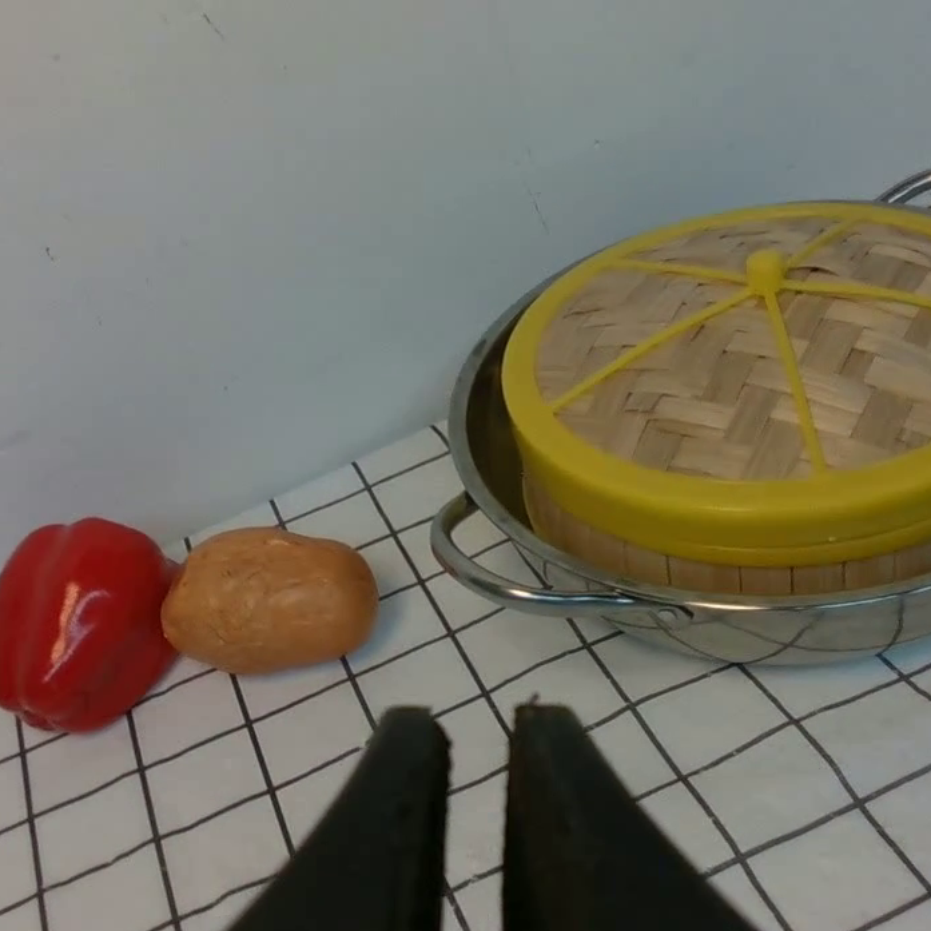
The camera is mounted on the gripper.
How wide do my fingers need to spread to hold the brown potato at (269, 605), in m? ~0.060 metres
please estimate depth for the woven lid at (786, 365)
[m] ~0.469 metres
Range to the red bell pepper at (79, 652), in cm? ~49.7 centimetres
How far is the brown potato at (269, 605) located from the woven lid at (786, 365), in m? ~0.227 metres
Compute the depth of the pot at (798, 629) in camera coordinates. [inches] ~16.9 inches
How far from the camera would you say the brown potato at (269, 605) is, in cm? ~49.1 centimetres
